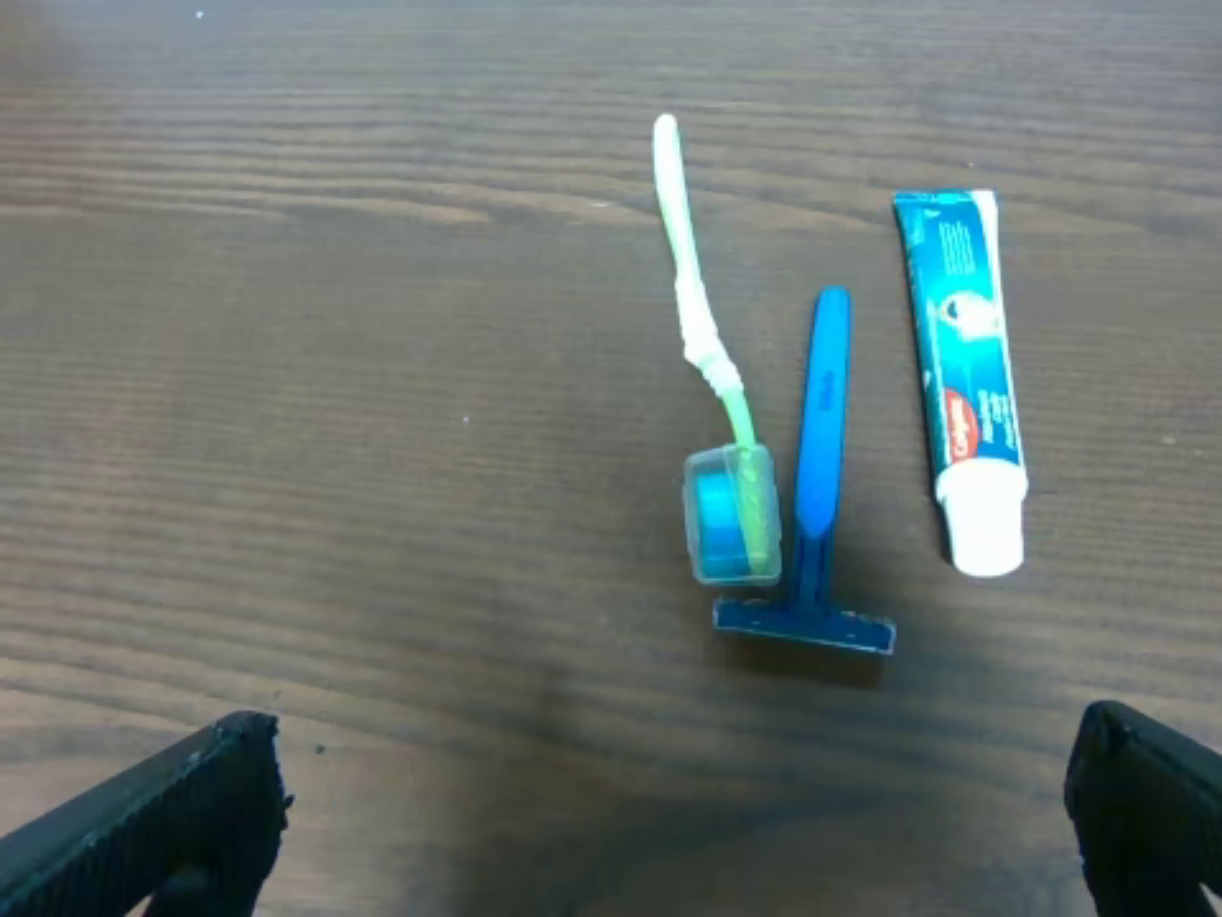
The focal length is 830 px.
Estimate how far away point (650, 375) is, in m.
0.25
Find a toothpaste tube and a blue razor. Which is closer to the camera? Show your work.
Toothpaste tube: at (948, 217), depth: about 25.5 cm
Blue razor: at (800, 620), depth: about 19.5 cm
Compare the depths: 19.5 < 25.5
Closer to the camera: blue razor
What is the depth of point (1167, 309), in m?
0.25
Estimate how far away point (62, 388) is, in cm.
26.0
